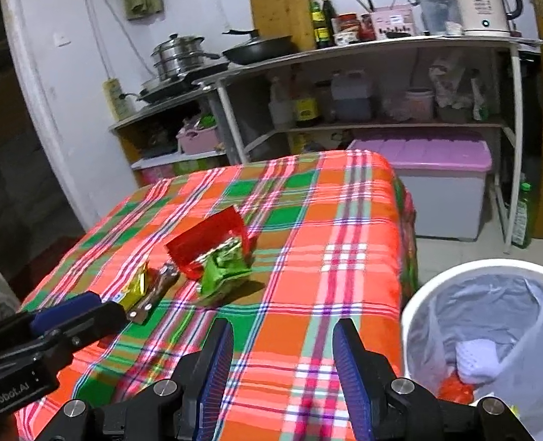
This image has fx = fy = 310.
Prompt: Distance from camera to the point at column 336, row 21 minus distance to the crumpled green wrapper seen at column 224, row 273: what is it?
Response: Just about 80.4cm.

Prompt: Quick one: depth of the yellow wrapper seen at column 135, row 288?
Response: Somewhere near 34.0cm.

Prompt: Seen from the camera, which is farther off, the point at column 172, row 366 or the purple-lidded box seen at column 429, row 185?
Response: The purple-lidded box seen at column 429, row 185 is further away.

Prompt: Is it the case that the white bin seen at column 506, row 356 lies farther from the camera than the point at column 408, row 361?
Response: Yes.

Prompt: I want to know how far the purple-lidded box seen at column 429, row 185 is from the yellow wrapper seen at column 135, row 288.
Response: Best guess: 93.4cm.

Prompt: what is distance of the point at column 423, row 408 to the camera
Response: I'd say 6.1cm.

